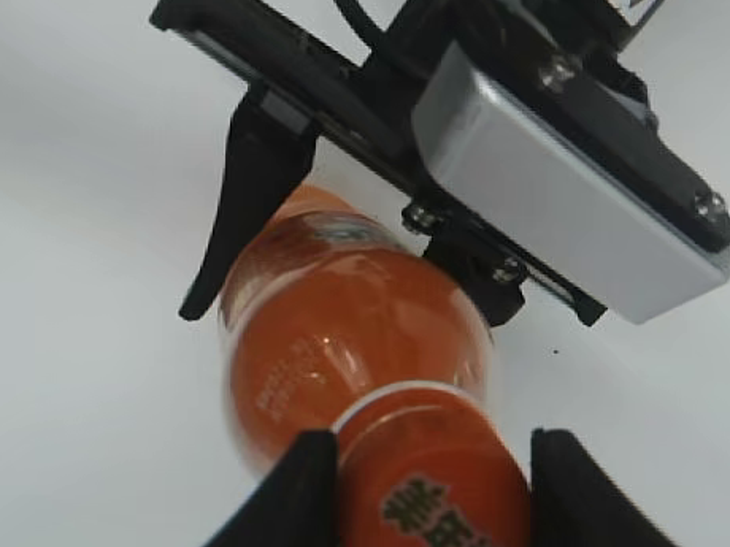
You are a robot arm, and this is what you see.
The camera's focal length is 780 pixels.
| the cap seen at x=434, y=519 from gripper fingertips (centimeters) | 1.1 |
